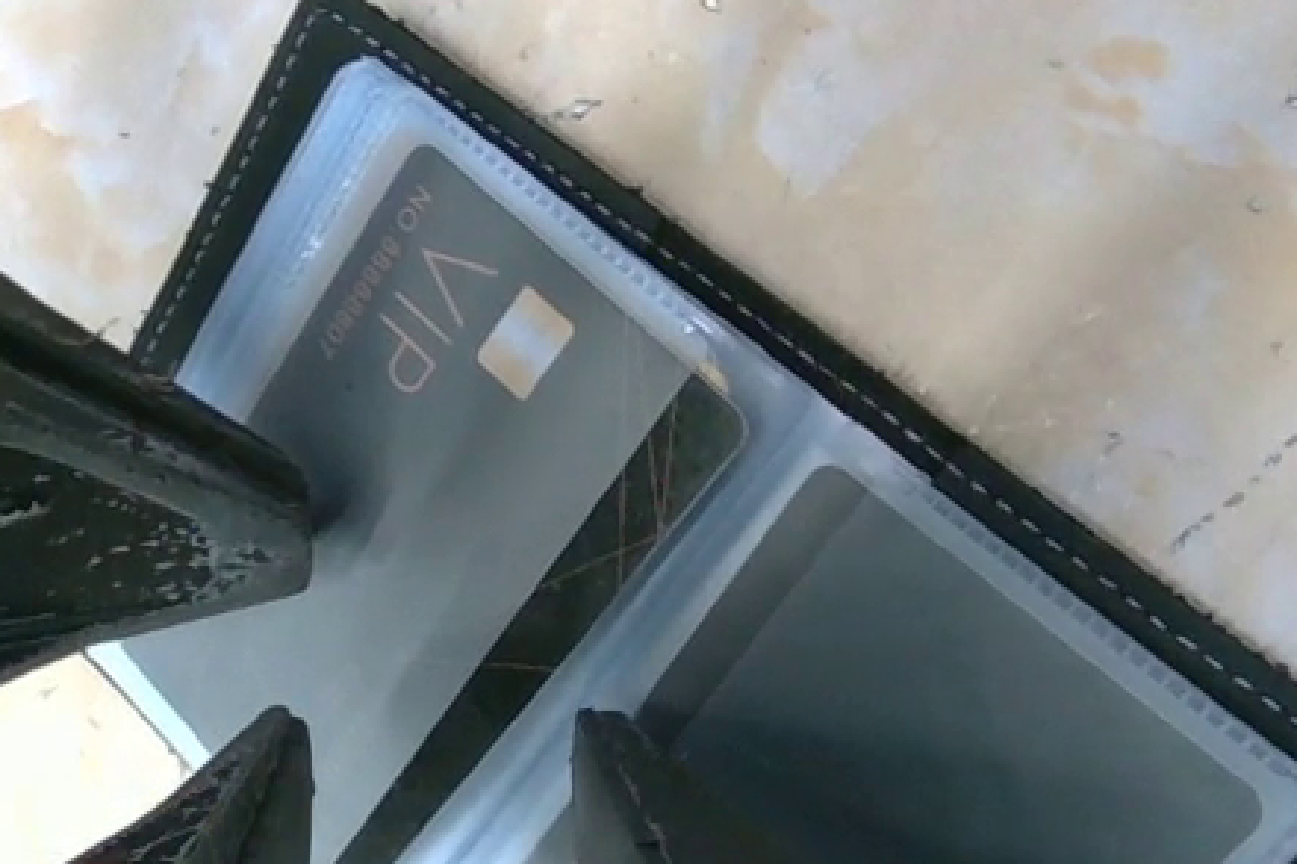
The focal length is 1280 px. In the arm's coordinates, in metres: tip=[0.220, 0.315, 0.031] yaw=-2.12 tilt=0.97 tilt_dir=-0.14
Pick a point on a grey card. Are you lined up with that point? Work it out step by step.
Grey card: pixel (467, 393)
Going straight down, the gripper lands at: (504, 719)
Gap right in the image ≈ -0.003 m
Gap up in the image ≈ 0.041 m
Image right, in the arm's axes = (cos(yaw), sin(yaw)) = (cos(-2.12), sin(-2.12)) = (-0.522, -0.853)
Image up, in the arm's axes = (-sin(yaw), cos(yaw)) = (0.853, -0.522)
Move = gap right * image right + gap up * image up = -0.003 * (-0.522, -0.853) + 0.041 * (0.853, -0.522) = (0.037, -0.019) m
Target = tip + move = (0.220, 0.315) + (0.037, -0.019) = (0.257, 0.296) m
Distance to move = sqrt(0.037^2 + (-0.019)^2) = 0.042 m
Lined up (within 0.02 m)? 0.042 >= 0.02, so no
